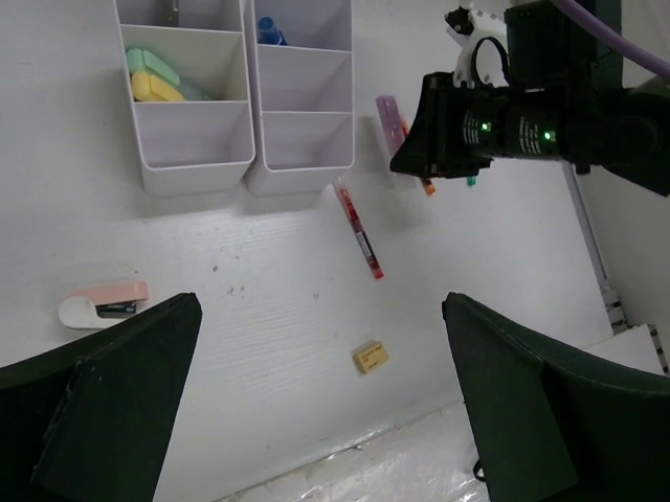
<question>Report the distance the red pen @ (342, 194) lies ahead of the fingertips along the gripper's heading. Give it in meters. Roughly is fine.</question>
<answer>~0.27 m</answer>
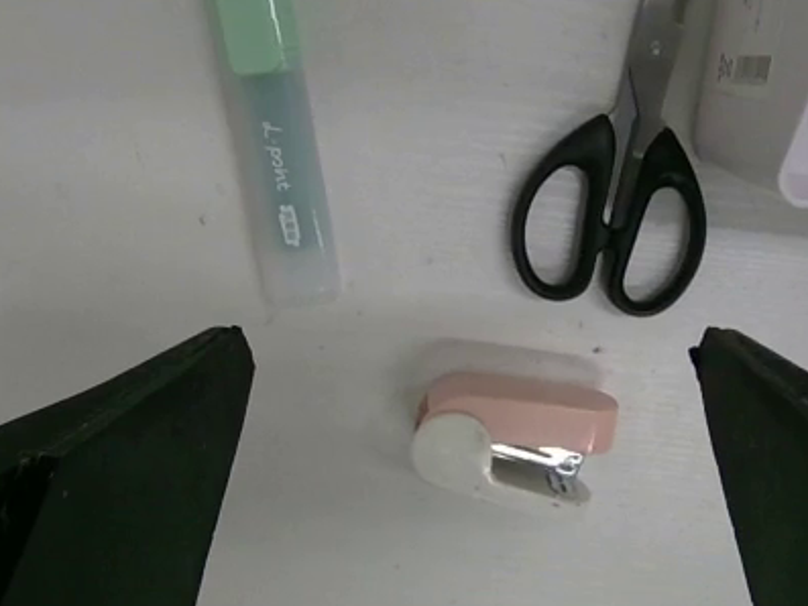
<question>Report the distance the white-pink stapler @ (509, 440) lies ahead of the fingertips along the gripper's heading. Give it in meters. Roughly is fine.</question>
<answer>~0.03 m</answer>
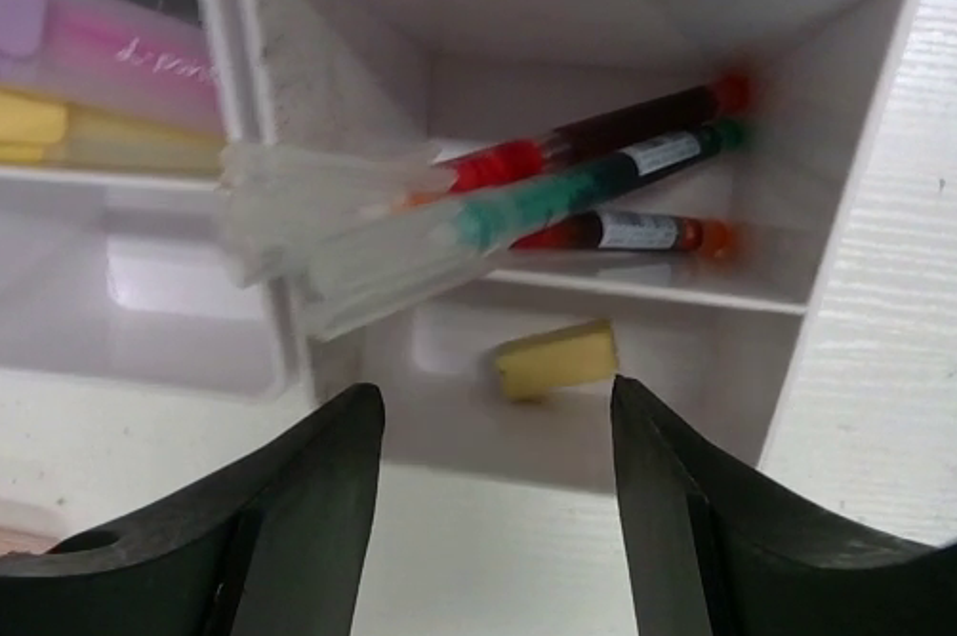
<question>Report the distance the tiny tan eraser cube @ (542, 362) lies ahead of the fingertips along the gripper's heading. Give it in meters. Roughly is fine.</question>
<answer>~0.04 m</answer>
